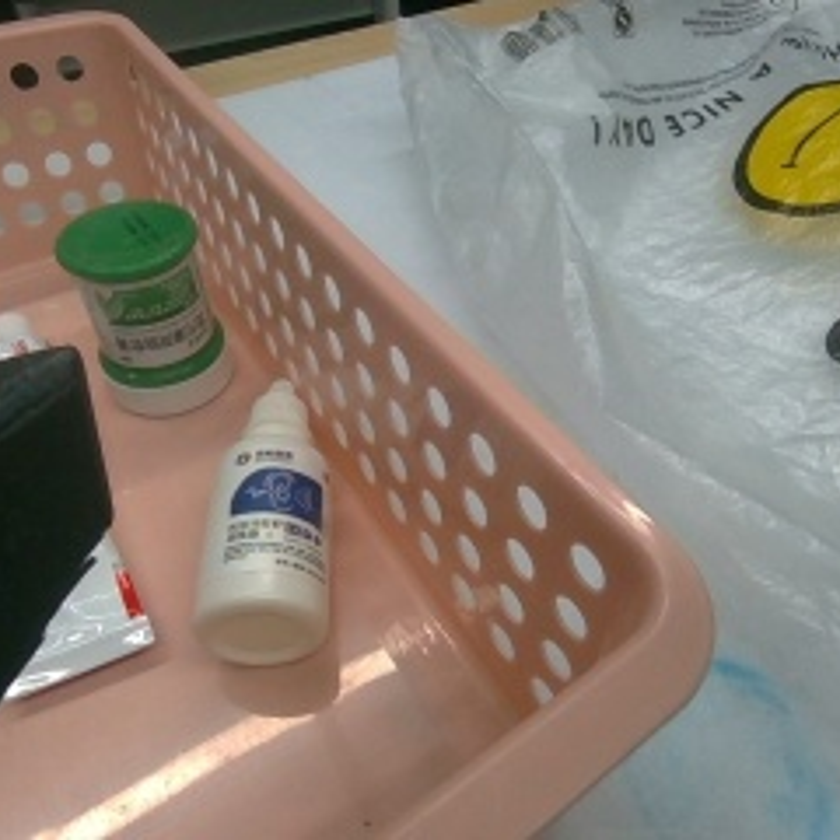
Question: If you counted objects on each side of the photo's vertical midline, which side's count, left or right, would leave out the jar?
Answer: Right.

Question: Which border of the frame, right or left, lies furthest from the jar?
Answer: Right.

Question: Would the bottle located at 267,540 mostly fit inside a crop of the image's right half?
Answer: No.

